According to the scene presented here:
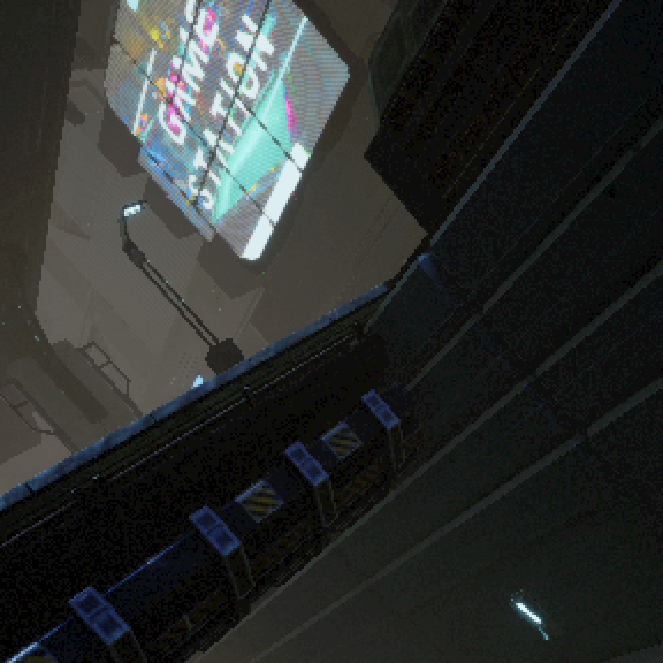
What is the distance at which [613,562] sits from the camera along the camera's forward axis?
8.82 m

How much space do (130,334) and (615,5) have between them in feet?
142

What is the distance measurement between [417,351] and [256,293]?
1104 inches

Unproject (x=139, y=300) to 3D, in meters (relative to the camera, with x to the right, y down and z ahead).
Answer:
(-10.07, -1.25, 44.81)

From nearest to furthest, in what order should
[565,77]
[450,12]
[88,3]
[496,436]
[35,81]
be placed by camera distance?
1. [565,77]
2. [450,12]
3. [496,436]
4. [35,81]
5. [88,3]

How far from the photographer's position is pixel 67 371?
26.8 metres

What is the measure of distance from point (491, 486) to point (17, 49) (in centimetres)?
1613

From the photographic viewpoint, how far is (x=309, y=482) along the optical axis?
331 inches

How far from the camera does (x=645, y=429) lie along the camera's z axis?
7513 mm

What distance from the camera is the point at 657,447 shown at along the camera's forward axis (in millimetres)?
7489

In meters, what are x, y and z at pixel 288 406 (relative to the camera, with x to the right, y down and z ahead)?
(-0.45, 0.89, 8.72)

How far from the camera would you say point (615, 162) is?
698 cm

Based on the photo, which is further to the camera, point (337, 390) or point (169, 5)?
point (169, 5)

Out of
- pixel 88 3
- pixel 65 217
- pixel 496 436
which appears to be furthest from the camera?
pixel 65 217

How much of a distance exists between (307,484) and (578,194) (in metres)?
4.26

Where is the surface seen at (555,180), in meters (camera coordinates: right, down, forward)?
(2.19, -1.44, 7.26)

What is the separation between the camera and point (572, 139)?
700cm

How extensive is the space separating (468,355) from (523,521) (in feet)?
7.99

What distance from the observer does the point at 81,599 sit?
6.87 metres

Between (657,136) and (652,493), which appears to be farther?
(652,493)

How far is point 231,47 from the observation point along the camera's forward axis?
24.9m

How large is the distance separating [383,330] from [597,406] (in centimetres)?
305
